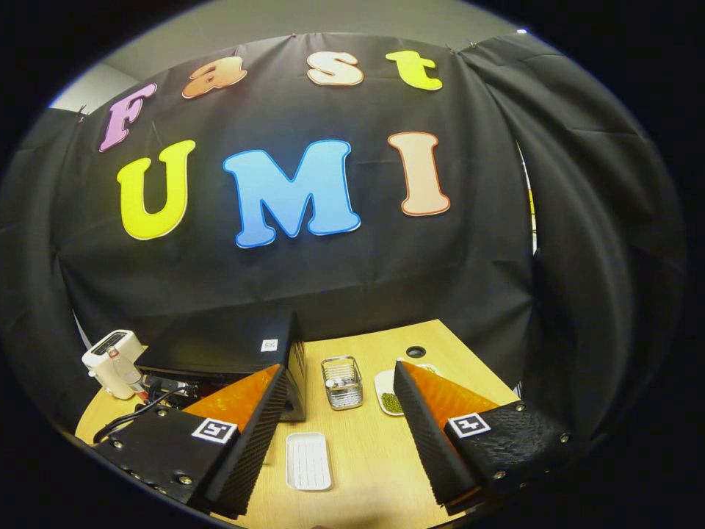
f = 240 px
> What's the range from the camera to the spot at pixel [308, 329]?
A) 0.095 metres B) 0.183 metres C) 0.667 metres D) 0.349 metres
C) 0.667 metres
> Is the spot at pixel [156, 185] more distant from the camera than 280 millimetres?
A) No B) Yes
B) Yes
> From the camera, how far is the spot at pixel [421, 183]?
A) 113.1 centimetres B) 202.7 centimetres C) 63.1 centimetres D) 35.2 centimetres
C) 63.1 centimetres
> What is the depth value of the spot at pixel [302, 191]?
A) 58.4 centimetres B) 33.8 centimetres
A) 58.4 centimetres
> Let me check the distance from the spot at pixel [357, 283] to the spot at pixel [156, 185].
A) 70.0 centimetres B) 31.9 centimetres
A) 70.0 centimetres
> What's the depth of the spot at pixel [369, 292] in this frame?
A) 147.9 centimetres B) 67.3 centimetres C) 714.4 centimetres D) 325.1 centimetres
B) 67.3 centimetres
